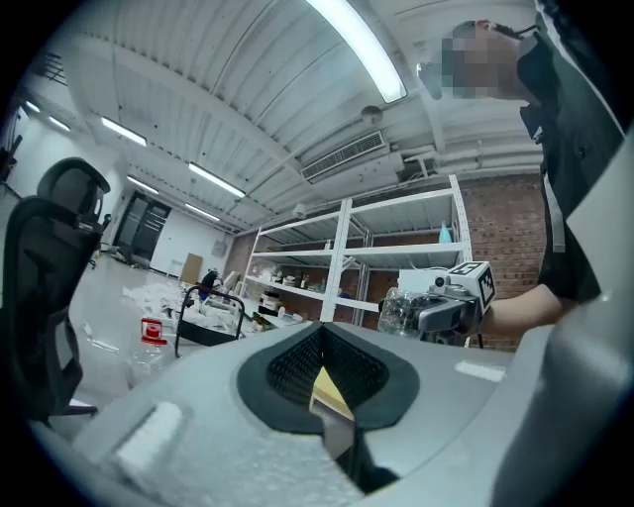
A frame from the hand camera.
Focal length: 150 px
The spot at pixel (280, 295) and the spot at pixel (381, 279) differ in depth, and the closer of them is the spot at pixel (381, 279).
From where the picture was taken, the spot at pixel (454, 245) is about 0.72 m away.
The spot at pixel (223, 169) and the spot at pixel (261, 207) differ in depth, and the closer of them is the spot at pixel (223, 169).
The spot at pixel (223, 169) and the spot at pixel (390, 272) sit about 3.47 m from each other.
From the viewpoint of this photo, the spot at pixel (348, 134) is 1.58 m away.
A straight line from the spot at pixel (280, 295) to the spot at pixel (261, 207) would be 2.42 m long.
